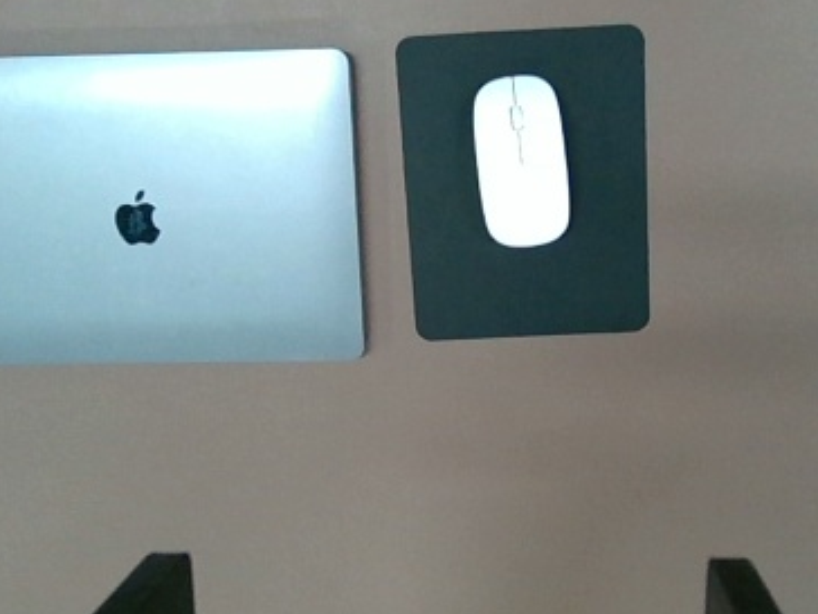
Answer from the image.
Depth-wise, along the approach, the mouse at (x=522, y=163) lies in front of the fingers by 40.9 cm.
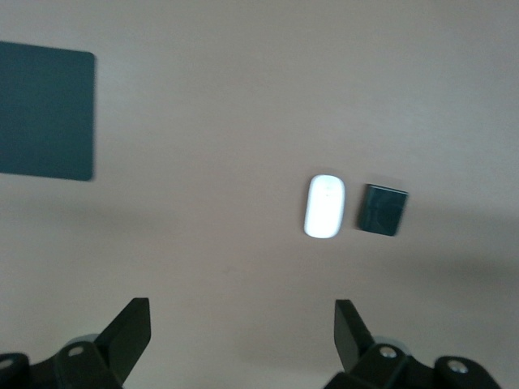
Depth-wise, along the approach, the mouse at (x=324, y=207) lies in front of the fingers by 38.1 cm.
